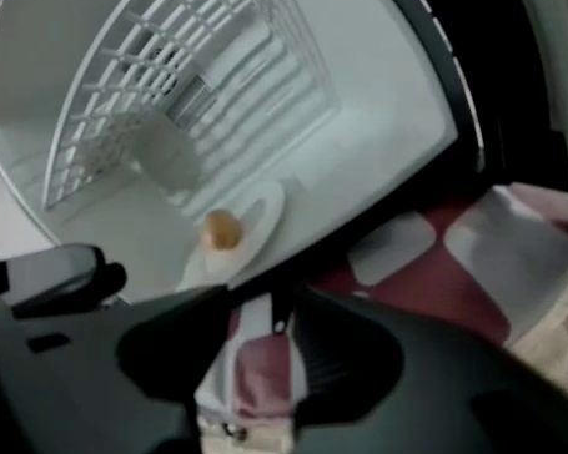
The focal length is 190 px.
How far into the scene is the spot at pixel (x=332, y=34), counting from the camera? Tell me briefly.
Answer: 110mm, roughly.
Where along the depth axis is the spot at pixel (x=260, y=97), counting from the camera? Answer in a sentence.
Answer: The spot at pixel (x=260, y=97) sits about 242mm away.
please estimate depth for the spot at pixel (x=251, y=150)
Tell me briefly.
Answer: Roughly 291mm from the viewpoint.
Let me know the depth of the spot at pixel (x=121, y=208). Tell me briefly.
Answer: 232mm or so.
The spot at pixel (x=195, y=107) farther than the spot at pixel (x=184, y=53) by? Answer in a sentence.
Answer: The spot at pixel (x=195, y=107) sits 100mm further back.
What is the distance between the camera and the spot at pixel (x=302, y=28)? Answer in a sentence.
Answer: Its depth is about 128mm.
